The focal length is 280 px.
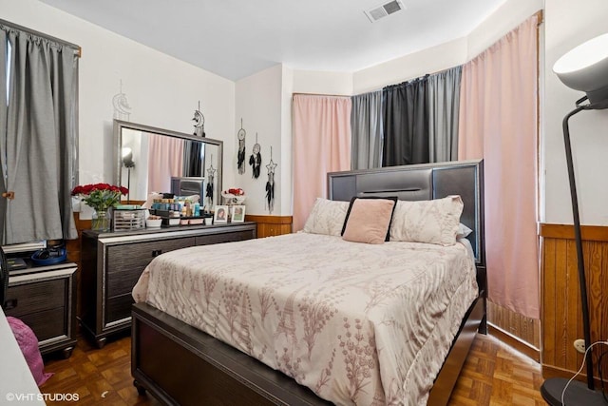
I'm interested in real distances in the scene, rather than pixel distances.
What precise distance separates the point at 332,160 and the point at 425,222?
1.62 m

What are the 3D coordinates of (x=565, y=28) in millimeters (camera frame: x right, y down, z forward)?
(1573, -1050, 1685)

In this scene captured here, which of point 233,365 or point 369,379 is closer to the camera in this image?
point 369,379

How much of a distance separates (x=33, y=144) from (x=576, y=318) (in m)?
3.85

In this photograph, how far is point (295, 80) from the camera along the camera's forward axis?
3.49 meters

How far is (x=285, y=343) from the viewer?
100cm

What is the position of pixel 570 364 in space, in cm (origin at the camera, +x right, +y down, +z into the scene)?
(157, 95, 165)

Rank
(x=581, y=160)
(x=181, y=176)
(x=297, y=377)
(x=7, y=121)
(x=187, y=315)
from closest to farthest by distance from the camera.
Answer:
1. (x=297, y=377)
2. (x=187, y=315)
3. (x=581, y=160)
4. (x=7, y=121)
5. (x=181, y=176)

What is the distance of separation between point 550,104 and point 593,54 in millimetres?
408

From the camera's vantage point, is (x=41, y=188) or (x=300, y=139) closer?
(x=41, y=188)

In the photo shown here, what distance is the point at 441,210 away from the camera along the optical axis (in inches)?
84.7

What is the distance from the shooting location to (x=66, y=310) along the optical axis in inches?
78.2

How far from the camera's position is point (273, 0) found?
2.29 metres

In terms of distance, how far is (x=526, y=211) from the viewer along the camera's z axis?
80.0 inches

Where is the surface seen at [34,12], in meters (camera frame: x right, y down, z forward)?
(-2.14, -1.51, 2.22)

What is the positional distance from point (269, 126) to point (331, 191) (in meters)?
1.11

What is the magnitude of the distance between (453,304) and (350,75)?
295 centimetres

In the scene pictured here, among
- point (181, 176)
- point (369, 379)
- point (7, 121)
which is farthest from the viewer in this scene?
point (181, 176)

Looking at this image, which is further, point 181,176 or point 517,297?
point 181,176

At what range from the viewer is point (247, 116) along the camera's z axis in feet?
12.1

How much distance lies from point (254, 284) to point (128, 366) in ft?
4.70

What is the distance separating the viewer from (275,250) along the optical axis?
5.91ft

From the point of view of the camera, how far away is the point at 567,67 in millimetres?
1435
